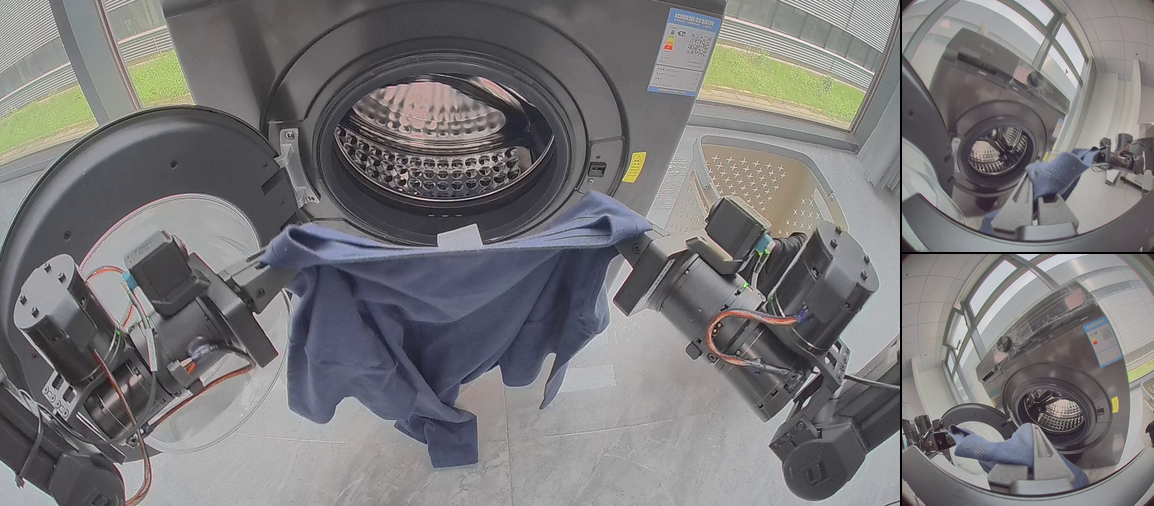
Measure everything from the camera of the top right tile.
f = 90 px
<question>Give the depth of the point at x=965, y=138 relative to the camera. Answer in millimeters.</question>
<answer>227</answer>
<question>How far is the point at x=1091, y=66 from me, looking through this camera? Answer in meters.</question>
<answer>1.605</answer>
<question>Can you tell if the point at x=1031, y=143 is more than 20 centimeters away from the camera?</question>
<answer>Yes.</answer>
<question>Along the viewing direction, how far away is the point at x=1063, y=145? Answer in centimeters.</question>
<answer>191.8</answer>
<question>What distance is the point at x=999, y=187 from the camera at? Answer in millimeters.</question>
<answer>349</answer>
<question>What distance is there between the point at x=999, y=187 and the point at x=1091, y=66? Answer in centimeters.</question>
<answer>288.7</answer>
